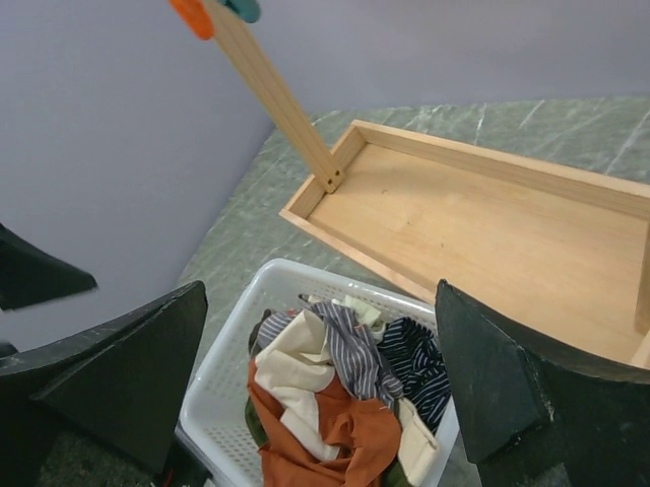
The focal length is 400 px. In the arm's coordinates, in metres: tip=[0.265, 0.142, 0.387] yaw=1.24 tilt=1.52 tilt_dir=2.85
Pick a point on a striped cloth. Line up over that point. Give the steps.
Striped cloth: pixel (407, 345)
Going straight down, the gripper lands at: (520, 443)
Gap right in the image ≈ -0.082 m
Gap up in the image ≈ 0.098 m
Image right, in the arm's axes = (cos(yaw), sin(yaw)) = (cos(1.24), sin(1.24)) = (0.325, 0.946)
Image up, in the arm's axes = (-sin(yaw), cos(yaw)) = (-0.946, 0.325)
Move = gap right × image right + gap up × image up = -0.082 × (0.325, 0.946) + 0.098 × (-0.946, 0.325) = (-0.119, -0.046) m
Target = tip + move = (0.265, 0.142) + (-0.119, -0.046) = (0.146, 0.096) m
Length of the move = √((-0.119)² + (-0.046)²) = 0.128 m
Lined up before the move (within 0.02 m)? 0.128 ≥ 0.02, so no
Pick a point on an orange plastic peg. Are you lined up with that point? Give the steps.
Orange plastic peg: pixel (199, 22)
Going straight down, the gripper lands at: (520, 443)
Gap right in the image ≈ -0.082 m
Gap up in the image ≈ 0.220 m
Image right, in the arm's axes = (cos(yaw), sin(yaw)) = (cos(1.24), sin(1.24)) = (0.325, 0.946)
Image up, in the arm's axes = (-sin(yaw), cos(yaw)) = (-0.946, 0.325)
Move = gap right × image right + gap up × image up = -0.082 × (0.325, 0.946) + 0.220 × (-0.946, 0.325) = (-0.235, -0.006) m
Target = tip + move = (0.265, 0.142) + (-0.235, -0.006) = (0.030, 0.136) m
Length of the move = √((-0.235)² + (-0.006)²) = 0.235 m
Lined up (within 0.02 m)? 0.235 ≥ 0.02, so no
